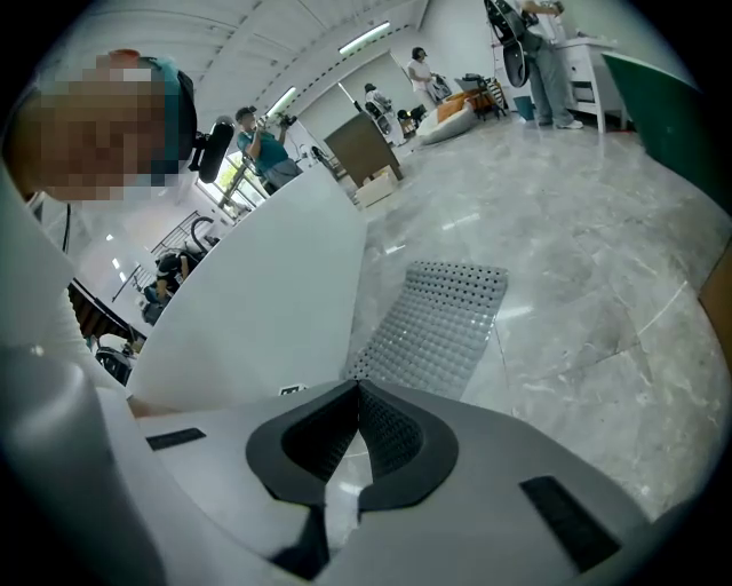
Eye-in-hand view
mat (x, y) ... (439, 327)
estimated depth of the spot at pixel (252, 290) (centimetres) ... 41.5
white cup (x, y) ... no white cup visible
